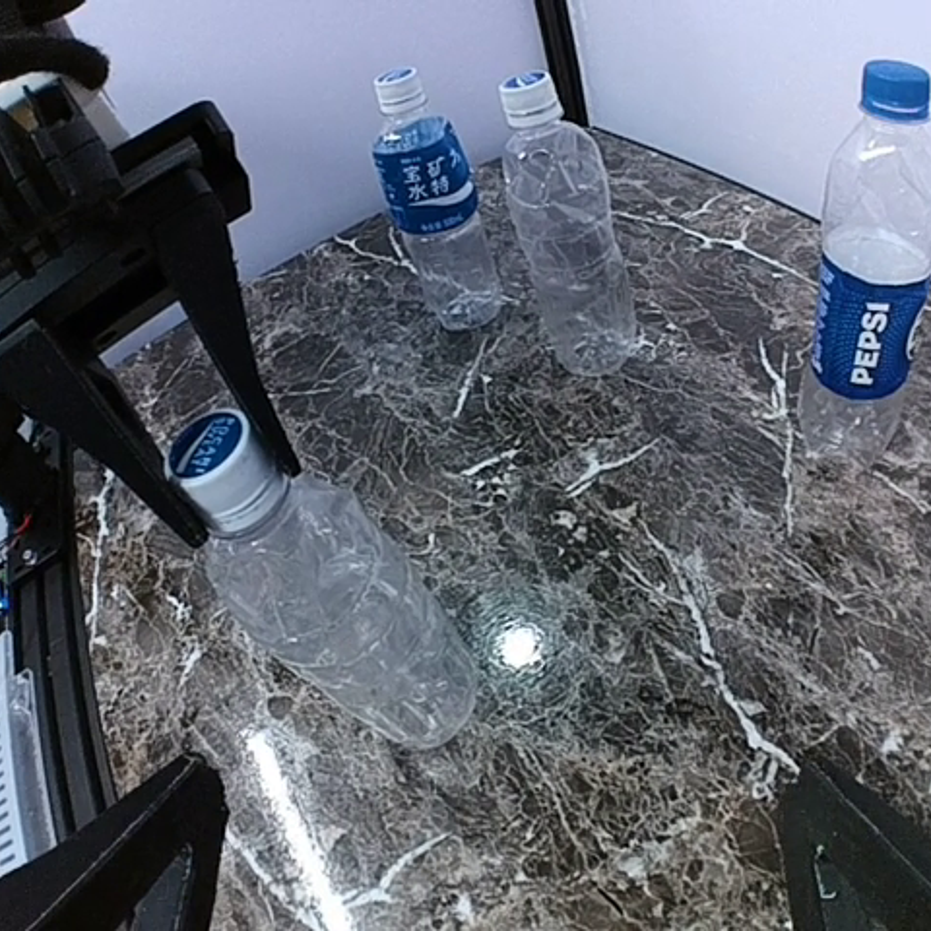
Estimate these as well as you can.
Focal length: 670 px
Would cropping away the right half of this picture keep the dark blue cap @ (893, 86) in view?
No
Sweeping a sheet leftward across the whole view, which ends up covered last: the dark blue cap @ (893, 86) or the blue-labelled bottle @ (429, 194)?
The blue-labelled bottle
